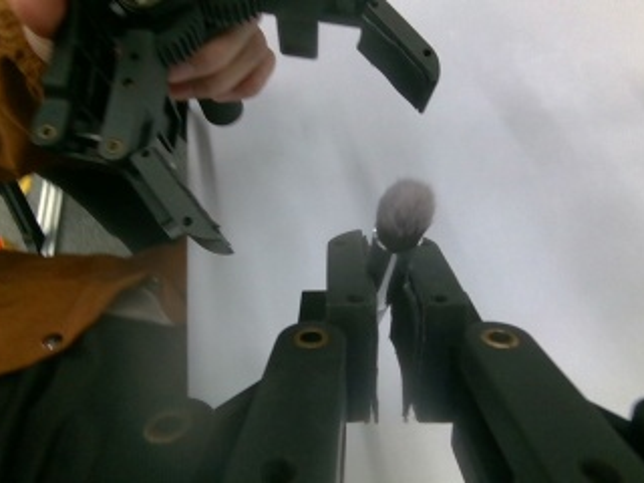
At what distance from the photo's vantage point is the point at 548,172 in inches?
10.04

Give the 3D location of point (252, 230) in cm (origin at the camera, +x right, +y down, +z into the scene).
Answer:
(-4.7, -0.8, 30.0)

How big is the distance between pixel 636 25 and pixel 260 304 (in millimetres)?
311

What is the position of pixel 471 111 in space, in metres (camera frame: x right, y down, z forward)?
(0.102, -0.088, 0.292)

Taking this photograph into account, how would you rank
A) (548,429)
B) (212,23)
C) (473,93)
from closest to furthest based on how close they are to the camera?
(548,429) → (212,23) → (473,93)

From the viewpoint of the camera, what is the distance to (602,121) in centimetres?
25.9

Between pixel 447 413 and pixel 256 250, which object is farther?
pixel 256 250

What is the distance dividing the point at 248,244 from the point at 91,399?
0.517 feet

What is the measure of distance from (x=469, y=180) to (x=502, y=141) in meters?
0.035

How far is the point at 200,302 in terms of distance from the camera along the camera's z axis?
28.6cm

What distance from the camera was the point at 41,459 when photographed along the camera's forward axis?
0.283m

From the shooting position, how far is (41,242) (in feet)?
3.956

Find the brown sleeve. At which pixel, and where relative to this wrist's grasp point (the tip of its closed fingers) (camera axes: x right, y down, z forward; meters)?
(5, 290), offset (-0.281, 0.035, 0.266)

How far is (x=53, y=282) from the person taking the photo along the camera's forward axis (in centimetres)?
40.0

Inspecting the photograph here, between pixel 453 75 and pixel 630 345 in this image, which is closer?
pixel 630 345

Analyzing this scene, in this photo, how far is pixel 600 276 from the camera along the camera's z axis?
221mm

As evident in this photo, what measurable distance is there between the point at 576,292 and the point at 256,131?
247mm

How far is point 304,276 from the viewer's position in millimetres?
272
